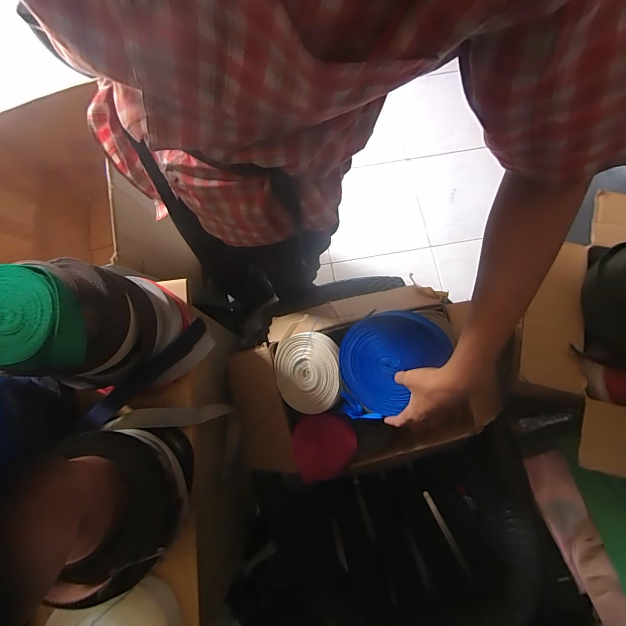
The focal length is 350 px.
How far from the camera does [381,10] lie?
0.554 ft

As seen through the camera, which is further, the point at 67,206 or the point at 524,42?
the point at 67,206

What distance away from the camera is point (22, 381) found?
1.264 feet

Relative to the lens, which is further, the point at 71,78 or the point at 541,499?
the point at 71,78

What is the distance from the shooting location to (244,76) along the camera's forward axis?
221 mm

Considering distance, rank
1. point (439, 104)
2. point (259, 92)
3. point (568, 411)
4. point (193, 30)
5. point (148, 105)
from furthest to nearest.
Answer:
point (439, 104)
point (568, 411)
point (148, 105)
point (259, 92)
point (193, 30)

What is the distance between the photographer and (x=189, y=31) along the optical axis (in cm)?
20.4

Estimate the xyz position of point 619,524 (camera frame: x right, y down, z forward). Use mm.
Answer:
(534, 370, 603)

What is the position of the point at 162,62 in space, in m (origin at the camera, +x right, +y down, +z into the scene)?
(-0.098, -0.163, 0.224)

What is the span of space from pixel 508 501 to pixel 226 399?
1.951ft

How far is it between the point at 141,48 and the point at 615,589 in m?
0.906

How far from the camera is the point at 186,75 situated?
23.4 centimetres

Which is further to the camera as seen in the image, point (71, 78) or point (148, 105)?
point (71, 78)

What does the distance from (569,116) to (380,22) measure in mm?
122

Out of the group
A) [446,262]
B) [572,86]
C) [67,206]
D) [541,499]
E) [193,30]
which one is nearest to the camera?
[572,86]

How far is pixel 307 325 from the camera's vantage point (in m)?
0.711

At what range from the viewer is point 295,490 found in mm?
744

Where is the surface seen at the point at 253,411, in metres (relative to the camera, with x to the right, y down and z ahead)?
(-0.122, 0.202, 0.714)

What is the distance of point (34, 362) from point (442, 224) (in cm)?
137.3

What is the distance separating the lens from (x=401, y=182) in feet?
4.732

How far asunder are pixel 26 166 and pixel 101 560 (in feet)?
3.349

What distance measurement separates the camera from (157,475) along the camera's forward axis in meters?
0.368

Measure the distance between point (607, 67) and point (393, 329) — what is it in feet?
1.223
